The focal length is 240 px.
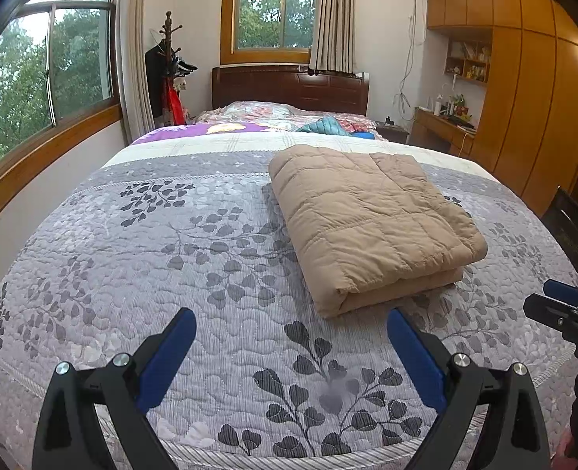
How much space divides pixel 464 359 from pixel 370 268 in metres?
0.151

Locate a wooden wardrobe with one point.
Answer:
[534,97]

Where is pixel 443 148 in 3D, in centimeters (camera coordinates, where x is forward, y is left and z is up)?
(210.4, -166.8, 96.0)

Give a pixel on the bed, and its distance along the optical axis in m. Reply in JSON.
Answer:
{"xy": [141, 262], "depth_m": 0.293}

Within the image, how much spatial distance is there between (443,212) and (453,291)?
114mm

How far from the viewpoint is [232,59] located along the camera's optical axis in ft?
7.303

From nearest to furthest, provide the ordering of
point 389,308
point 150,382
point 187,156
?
1. point 150,382
2. point 389,308
3. point 187,156

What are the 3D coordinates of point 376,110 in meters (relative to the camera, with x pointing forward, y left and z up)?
(2.582, -1.075, 1.565)

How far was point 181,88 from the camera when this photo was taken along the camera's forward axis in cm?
195.7

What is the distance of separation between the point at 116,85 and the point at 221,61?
4.492 feet

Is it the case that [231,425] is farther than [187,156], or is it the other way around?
[187,156]

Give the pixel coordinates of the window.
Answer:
(47, 77)

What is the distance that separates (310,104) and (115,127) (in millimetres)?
2073

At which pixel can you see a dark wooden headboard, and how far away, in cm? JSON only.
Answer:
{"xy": [290, 87], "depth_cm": 240.1}

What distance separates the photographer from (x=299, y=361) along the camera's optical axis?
209mm

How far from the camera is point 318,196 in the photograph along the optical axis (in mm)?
282

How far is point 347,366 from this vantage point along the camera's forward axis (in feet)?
0.669

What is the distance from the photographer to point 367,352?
215 mm

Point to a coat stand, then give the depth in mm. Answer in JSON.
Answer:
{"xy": [169, 66], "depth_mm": 1643}

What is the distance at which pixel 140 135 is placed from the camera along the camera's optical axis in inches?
63.38

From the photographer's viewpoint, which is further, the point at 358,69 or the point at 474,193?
the point at 358,69

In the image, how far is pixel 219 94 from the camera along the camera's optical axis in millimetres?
2398

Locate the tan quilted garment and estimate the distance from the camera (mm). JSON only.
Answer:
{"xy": [369, 223], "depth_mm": 245}
